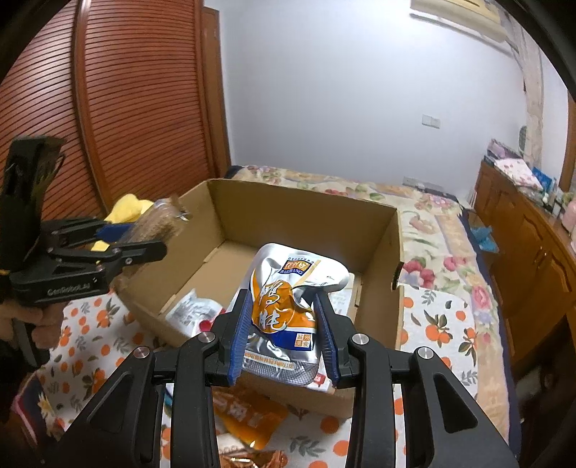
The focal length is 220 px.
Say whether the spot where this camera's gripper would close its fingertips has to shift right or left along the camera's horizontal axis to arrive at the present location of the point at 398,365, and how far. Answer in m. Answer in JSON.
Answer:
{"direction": "right", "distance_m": 0.042}

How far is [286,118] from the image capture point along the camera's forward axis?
185.5 centimetres

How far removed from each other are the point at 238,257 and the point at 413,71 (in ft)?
6.446

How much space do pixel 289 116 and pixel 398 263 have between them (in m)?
2.012

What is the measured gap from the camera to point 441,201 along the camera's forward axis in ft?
3.519

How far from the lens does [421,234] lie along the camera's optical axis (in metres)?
0.859

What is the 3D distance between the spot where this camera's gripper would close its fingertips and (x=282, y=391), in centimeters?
7.6

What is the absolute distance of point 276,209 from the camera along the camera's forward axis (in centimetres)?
33.6

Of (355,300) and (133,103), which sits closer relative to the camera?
(355,300)

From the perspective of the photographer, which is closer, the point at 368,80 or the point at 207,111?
the point at 207,111

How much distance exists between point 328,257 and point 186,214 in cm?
23.5

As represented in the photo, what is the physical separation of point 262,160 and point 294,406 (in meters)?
2.269

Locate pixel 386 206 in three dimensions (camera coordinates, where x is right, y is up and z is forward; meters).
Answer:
(0.135, 0.042, 0.264)

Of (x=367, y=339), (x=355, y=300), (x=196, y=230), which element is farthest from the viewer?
(x=196, y=230)

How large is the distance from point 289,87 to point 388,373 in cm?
211.8

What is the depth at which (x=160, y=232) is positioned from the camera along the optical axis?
171mm

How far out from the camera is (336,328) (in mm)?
87

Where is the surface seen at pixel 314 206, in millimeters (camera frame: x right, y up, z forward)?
(46, 46, 309)

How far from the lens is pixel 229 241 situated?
417 mm

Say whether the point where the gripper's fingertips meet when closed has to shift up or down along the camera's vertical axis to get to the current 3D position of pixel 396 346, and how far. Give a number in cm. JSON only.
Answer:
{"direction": "down", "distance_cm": 3.6}

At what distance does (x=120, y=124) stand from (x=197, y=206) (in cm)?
70.4

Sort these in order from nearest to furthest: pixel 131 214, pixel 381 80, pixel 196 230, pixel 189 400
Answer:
1. pixel 189 400
2. pixel 196 230
3. pixel 131 214
4. pixel 381 80

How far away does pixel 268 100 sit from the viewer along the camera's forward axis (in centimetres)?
179.4

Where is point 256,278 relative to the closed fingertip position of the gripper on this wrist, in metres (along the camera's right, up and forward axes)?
(-0.017, 0.012, 0.005)

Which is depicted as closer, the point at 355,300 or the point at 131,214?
the point at 355,300

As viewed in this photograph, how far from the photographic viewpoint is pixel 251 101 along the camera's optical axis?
1846 mm

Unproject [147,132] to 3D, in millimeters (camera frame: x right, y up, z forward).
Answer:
(-594, 470, 762)
